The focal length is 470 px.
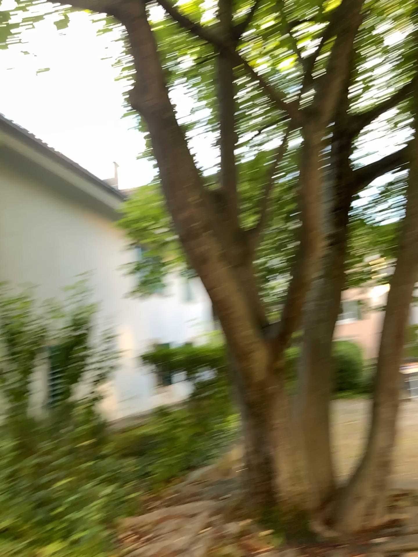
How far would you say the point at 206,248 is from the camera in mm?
2633

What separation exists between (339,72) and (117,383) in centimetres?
331

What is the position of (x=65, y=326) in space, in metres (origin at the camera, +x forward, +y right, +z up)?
(4.35, -1.33, -0.50)

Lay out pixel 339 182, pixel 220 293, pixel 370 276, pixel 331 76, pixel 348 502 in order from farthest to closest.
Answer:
1. pixel 370 276
2. pixel 348 502
3. pixel 220 293
4. pixel 339 182
5. pixel 331 76

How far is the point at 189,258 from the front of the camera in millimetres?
2688

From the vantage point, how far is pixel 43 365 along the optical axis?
416 cm

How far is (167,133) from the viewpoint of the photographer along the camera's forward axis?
8.71 feet

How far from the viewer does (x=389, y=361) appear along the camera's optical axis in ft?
11.1

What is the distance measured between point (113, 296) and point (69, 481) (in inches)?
75.9

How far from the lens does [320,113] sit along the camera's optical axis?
7.82 ft

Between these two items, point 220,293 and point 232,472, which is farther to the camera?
point 232,472

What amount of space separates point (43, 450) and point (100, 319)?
60.0 inches

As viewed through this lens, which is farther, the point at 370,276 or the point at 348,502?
the point at 370,276

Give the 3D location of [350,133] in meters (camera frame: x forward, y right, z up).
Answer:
(2.41, 0.74, 0.73)

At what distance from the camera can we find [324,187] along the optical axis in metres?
2.47

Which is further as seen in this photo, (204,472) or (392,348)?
(204,472)

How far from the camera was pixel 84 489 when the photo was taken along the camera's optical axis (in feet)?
11.1

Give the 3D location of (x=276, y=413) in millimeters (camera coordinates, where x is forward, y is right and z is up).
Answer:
(3406, 501, -1032)

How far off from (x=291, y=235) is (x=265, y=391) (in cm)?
117

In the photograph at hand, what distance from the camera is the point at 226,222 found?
269 centimetres

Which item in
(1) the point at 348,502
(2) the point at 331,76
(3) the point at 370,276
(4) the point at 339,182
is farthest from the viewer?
(3) the point at 370,276

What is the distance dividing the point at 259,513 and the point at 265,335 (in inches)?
57.2

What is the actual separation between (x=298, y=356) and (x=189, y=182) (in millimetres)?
1401
